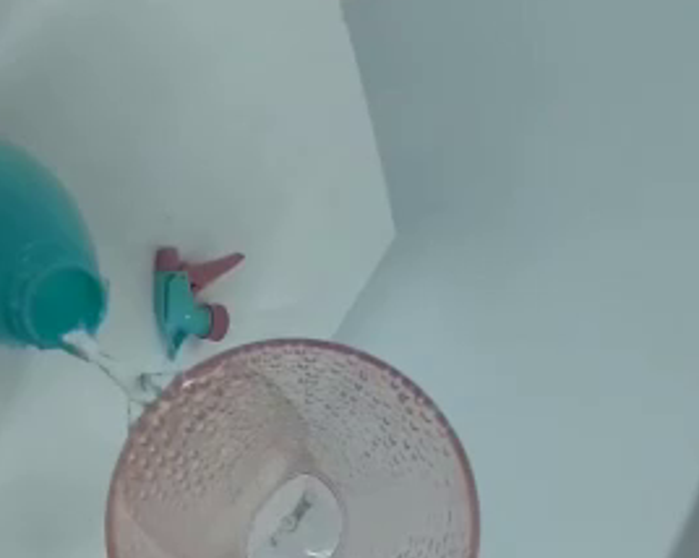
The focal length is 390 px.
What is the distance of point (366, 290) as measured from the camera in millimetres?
654

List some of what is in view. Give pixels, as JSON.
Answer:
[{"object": "pink cup", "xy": [296, 525]}, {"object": "thin clear stream", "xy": [84, 345]}]

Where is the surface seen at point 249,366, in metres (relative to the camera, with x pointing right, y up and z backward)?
(-0.023, -0.019, -0.086)

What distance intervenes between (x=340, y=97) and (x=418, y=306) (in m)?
0.337

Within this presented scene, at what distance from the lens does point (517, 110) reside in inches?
30.48

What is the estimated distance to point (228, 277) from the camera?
348mm

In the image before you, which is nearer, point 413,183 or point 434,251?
point 434,251

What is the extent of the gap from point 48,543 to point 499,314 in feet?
2.066

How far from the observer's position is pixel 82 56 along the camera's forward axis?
7.32 inches

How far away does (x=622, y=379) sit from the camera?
49.9cm

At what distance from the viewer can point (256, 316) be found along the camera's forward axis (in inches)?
15.92

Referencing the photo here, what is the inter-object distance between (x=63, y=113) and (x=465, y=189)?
0.659 m

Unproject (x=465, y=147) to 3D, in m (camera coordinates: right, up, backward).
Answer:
(0.225, 0.261, -0.781)

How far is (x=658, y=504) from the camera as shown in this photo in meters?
0.398

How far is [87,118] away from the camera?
0.659 feet

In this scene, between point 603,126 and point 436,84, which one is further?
point 436,84

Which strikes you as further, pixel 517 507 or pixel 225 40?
pixel 517 507

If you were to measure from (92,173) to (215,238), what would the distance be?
0.119m
